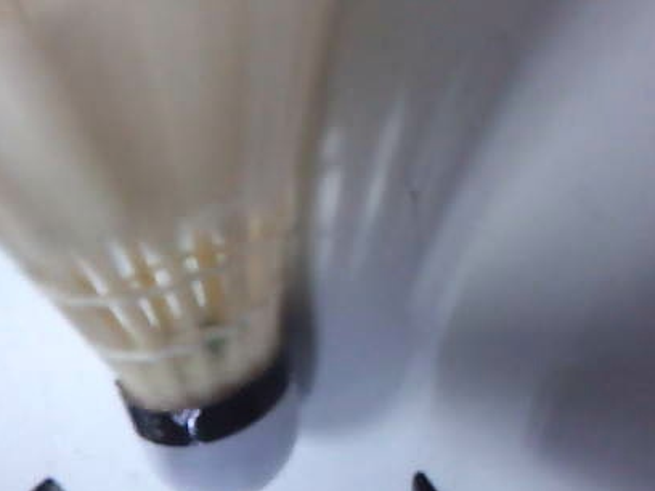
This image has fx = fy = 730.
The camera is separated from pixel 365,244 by 0.118 m.
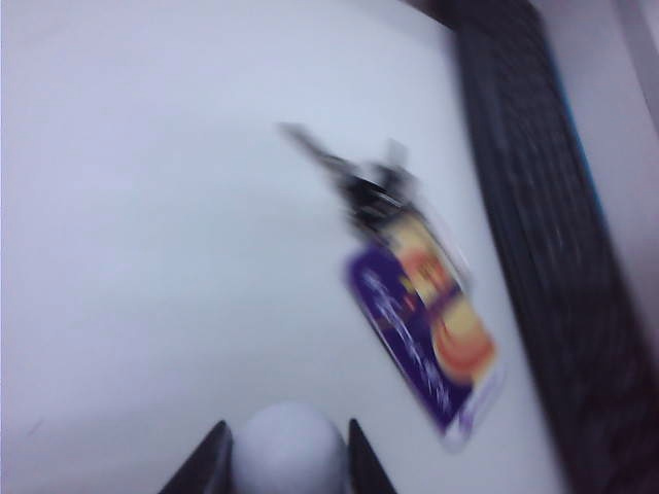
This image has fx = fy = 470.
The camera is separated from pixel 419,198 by 0.278 m.
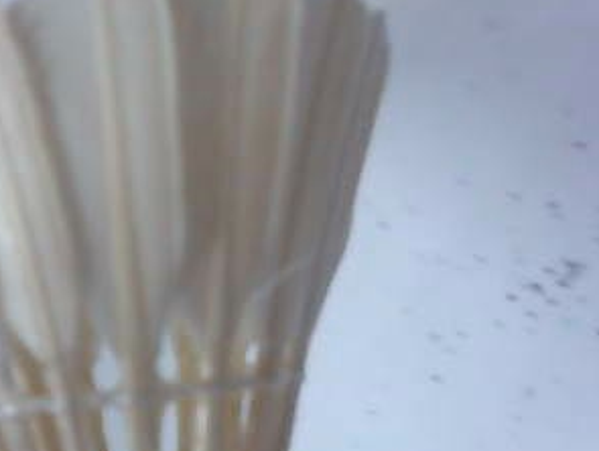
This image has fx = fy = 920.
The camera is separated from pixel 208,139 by 0.087 m.
